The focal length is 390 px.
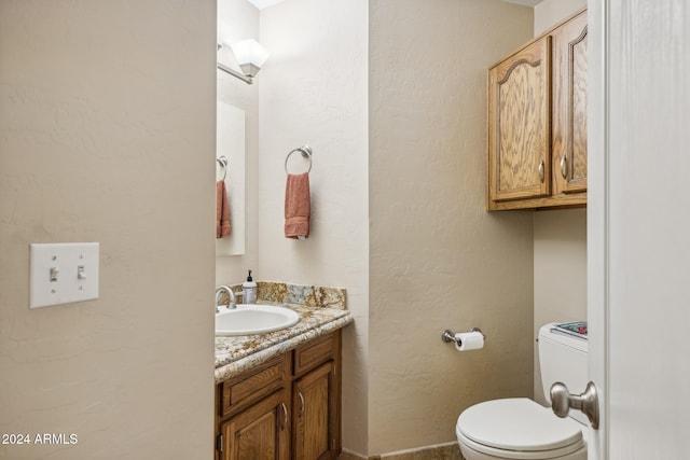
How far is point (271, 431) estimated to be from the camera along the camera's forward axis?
143cm

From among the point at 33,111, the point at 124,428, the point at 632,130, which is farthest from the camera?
the point at 124,428

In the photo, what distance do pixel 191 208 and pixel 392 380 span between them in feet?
4.63

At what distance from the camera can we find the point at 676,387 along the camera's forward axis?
0.40 metres

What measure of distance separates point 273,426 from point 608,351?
1.22 meters

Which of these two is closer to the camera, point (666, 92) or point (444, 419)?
point (666, 92)

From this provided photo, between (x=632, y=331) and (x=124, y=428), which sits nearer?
(x=632, y=331)

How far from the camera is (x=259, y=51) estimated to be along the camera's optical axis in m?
1.95

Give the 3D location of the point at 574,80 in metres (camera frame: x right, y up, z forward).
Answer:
(0.94, 0.62, 1.62)

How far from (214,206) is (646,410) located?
34.7 inches

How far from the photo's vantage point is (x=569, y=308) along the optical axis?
199 cm

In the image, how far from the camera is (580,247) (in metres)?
1.93

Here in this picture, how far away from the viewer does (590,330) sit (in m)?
0.63

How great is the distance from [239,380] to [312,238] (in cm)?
91

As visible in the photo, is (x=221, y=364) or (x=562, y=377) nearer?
(x=221, y=364)

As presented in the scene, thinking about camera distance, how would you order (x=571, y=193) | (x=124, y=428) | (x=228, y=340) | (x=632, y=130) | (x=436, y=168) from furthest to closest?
1. (x=436, y=168)
2. (x=571, y=193)
3. (x=228, y=340)
4. (x=124, y=428)
5. (x=632, y=130)

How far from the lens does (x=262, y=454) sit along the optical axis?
138 centimetres

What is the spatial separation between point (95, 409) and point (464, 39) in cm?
218

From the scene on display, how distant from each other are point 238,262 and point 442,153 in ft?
3.93

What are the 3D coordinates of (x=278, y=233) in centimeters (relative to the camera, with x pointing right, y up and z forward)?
(-36, -2, 213)

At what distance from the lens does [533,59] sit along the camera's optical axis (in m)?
1.80

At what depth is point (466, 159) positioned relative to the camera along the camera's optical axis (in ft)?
6.73

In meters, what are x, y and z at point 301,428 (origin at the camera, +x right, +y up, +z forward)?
(-0.18, -0.81, 1.61)
